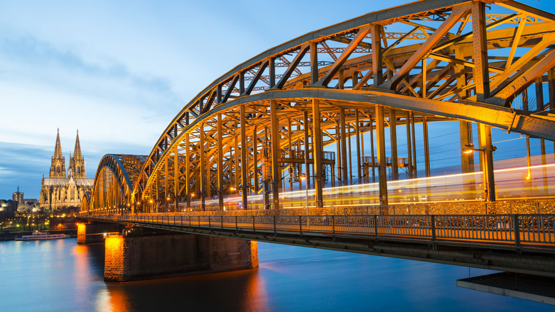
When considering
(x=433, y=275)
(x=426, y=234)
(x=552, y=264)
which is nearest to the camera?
(x=552, y=264)

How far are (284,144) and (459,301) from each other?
113ft

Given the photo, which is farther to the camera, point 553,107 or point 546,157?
point 553,107

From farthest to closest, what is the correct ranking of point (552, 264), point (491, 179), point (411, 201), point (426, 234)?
1. point (411, 201)
2. point (491, 179)
3. point (426, 234)
4. point (552, 264)

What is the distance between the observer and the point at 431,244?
1554 cm

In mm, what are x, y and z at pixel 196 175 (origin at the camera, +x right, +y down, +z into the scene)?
(-10575, 2539, 63844)

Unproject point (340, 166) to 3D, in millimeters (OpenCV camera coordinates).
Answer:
(5523, 942, 42875)

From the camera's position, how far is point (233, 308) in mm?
40156

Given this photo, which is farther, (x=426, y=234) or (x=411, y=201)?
(x=411, y=201)

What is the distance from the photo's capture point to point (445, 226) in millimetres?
15000

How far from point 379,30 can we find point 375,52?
1852mm

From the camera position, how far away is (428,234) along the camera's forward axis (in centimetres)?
1573

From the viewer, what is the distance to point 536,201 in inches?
655

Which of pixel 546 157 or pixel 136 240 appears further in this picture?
pixel 136 240

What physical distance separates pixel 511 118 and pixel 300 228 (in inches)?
372

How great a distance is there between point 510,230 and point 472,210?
6.41m

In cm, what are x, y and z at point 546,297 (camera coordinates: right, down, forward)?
(750, 394, 1358)

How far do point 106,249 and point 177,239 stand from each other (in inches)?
307

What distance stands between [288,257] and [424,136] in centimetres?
3682

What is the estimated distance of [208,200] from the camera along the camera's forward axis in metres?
57.1

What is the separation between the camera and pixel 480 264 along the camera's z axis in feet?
45.1

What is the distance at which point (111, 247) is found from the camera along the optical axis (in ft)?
171

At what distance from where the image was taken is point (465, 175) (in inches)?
985
